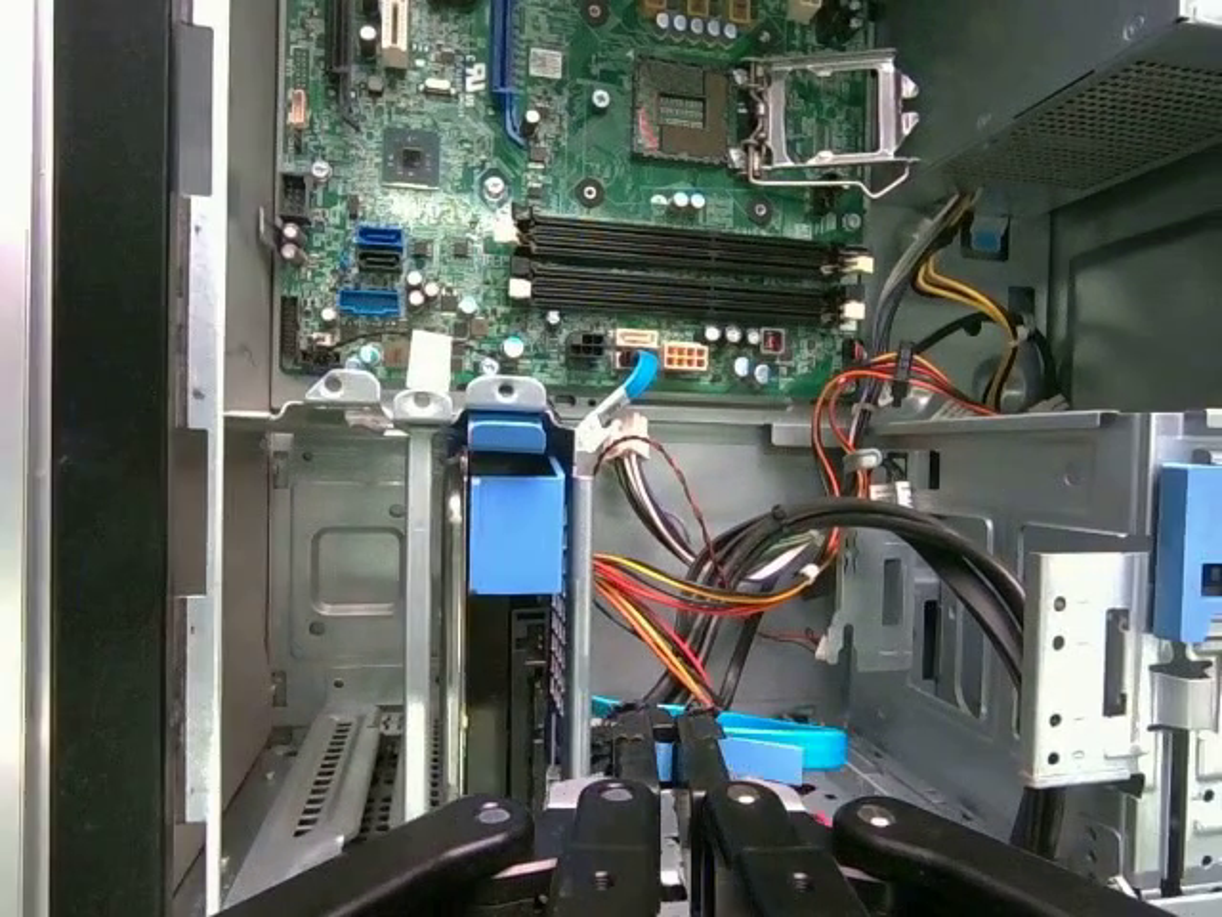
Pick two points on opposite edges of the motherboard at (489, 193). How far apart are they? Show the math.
Physical size ≈ 24.4 cm
Edge pixels: (278, 190), (864, 200)
Apparent size = √((864 - 278)² + (200 - 190)²) = 586 px
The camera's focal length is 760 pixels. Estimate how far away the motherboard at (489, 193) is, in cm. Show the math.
Depth = focal length · physical size / apparent size = 760 · 24.4 / 586 = 31.6 cm
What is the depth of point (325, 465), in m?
0.31
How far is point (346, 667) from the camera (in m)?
0.31
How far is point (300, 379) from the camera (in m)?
0.29
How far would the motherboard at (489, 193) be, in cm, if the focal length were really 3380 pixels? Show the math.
Depth = focal length · physical size / apparent size = 3380 · 24.4 / 586 = 140.7 cm
